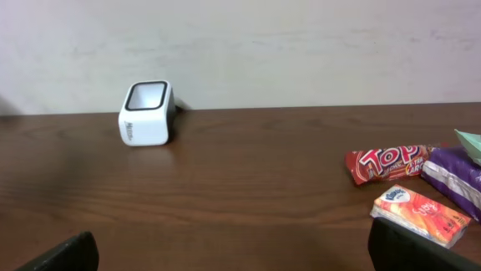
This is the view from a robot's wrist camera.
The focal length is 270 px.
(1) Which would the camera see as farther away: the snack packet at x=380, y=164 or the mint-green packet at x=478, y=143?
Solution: Farther: the snack packet
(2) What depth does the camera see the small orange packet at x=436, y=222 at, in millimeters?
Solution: Maybe 264 mm.
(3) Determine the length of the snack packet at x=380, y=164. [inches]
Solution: Best guess, 4.1 in.
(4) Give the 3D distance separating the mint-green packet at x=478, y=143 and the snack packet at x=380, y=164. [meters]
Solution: About 0.096 m apart.
